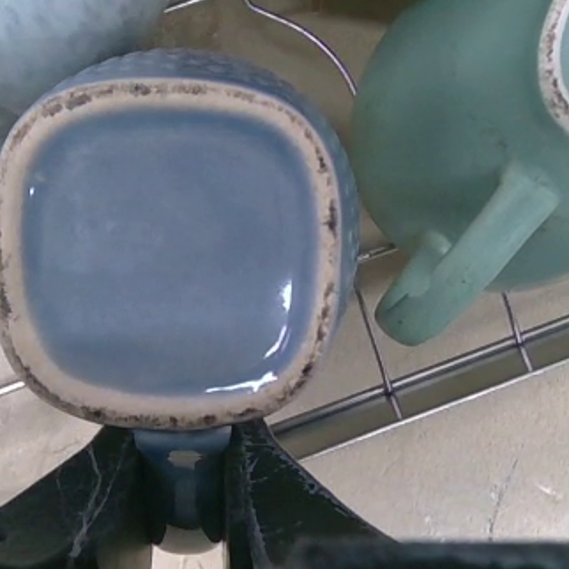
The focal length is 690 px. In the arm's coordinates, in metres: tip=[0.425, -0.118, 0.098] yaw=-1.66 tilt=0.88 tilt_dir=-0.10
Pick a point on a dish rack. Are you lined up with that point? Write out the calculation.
Dish rack: pixel (391, 403)
Spot straight below the gripper: (191, 402)
Gap right in the image ≈ 0.063 m
Gap up in the image ≈ -0.009 m
Image right, in the arm's axes = (cos(yaw), sin(yaw)) = (cos(-1.66), sin(-1.66)) = (-0.089, -0.996)
Image up, in the arm's axes = (-sin(yaw), cos(yaw)) = (0.996, -0.089)
Move = gap right × image right + gap up × image up = 0.063 × (-0.089, -0.996) + (-0.009) × (0.996, -0.089) = (-0.015, -0.062) m
Target = tip + move = (0.425, -0.118) + (-0.015, -0.062) = (0.410, -0.180) m
Length of the move = √((-0.015)² + (-0.062)²) = 0.064 m
Lined up (within 0.02 m)? 0.064 ≥ 0.02, so no
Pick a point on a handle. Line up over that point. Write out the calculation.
Handle: pixel (442, 280)
Spot straight below the gripper: (191, 402)
Gap right in the image ≈ 0.051 m
Gap up in the image ≈ 0.026 m
Image right, in the arm's axes = (cos(yaw), sin(yaw)) = (cos(-1.66), sin(-1.66)) = (-0.089, -0.996)
Image up, in the arm's axes = (-sin(yaw), cos(yaw)) = (0.996, -0.089)
Move = gap right × image right + gap up × image up = 0.051 × (-0.089, -0.996) + 0.026 × (0.996, -0.089) = (0.021, -0.053) m
Target = tip + move = (0.425, -0.118) + (0.021, -0.053) = (0.446, -0.171) m
Length of the move = √(0.021² + (-0.053)²) = 0.057 m
Already lined up (within 0.02 m)? 0.057 ≥ 0.02, so no
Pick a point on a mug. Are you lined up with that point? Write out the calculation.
Mug: pixel (545, 105)
Spot straight below the gripper: (191, 402)
Gap right in the image ≈ 0.063 m
Gap up in the image ≈ 0.056 m
Image right, in the arm's axes = (cos(yaw), sin(yaw)) = (cos(-1.66), sin(-1.66)) = (-0.089, -0.996)
Image up, in the arm's axes = (-sin(yaw), cos(yaw)) = (0.996, -0.089)
Move = gap right × image right + gap up × image up = 0.063 × (-0.089, -0.996) + 0.056 × (0.996, -0.089) = (0.050, -0.068) m
Target = tip + move = (0.425, -0.118) + (0.050, -0.068) = (0.475, -0.186) m
Length of the move = √(0.050² + (-0.068)²) = 0.084 m
Lined up (within 0.02 m)? 0.084 ≥ 0.02, so no
